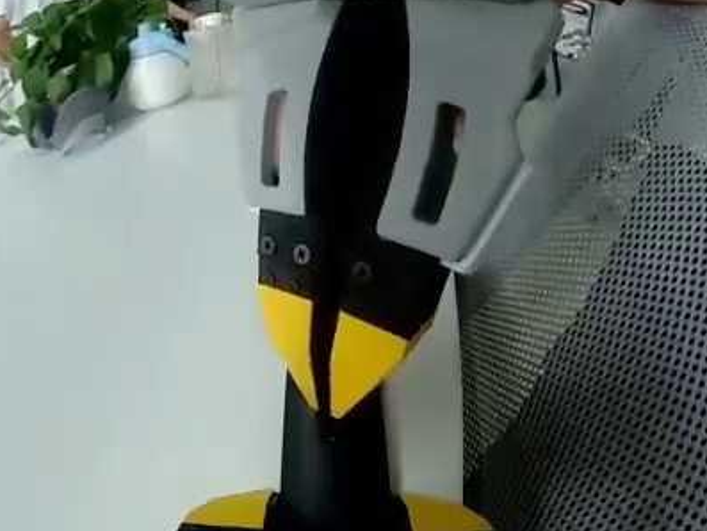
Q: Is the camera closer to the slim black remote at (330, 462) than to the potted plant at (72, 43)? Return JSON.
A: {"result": true}
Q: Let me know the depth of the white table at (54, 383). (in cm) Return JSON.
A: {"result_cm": 15.0}
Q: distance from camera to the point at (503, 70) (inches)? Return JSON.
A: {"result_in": 2.5}
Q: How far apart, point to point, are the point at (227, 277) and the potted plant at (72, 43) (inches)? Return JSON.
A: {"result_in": 22.0}
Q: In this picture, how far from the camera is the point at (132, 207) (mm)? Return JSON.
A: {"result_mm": 279}
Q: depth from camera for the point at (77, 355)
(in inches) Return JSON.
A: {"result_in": 6.5}
